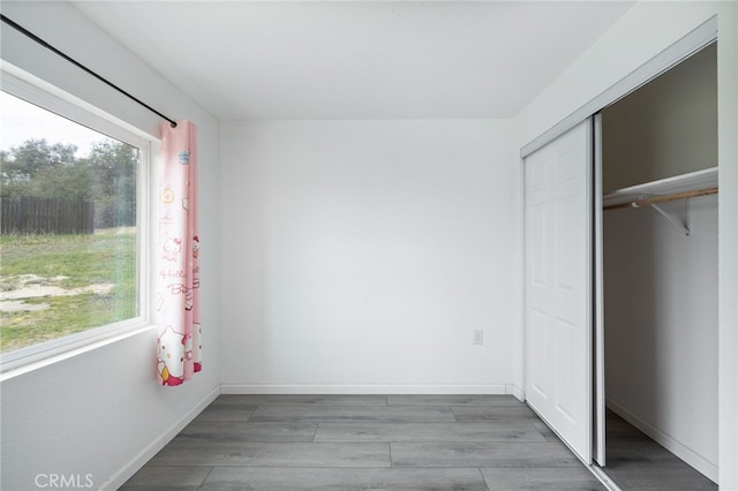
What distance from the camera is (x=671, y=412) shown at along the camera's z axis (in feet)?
7.45

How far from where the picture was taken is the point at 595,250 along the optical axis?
2.12m

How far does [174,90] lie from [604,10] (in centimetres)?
260

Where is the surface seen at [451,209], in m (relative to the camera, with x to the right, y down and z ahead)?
(0.73, -0.32, 3.23)

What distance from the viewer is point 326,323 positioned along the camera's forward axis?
3.24m

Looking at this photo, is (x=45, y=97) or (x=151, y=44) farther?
(x=151, y=44)

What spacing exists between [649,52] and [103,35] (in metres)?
2.64

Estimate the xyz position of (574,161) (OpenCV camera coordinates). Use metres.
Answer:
(1.27, -0.52, 2.26)

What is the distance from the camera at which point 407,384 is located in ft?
10.6

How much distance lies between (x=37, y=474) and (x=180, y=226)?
1.32m

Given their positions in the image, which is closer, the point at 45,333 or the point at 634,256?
the point at 45,333

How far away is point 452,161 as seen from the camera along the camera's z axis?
10.6 ft

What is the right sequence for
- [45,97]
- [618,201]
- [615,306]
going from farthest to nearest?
[615,306] → [618,201] → [45,97]

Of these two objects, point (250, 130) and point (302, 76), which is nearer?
point (302, 76)

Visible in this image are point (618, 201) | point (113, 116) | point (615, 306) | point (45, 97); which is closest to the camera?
point (45, 97)

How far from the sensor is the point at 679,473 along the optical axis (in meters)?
2.05

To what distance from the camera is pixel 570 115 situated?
2.28m

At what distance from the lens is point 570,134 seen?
2324 millimetres

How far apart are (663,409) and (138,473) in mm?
3210

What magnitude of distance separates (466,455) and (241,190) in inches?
106

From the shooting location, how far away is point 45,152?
168 cm

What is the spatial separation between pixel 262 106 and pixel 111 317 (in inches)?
72.6

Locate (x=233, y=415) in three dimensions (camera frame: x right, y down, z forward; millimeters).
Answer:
(-1042, 1309, 2816)
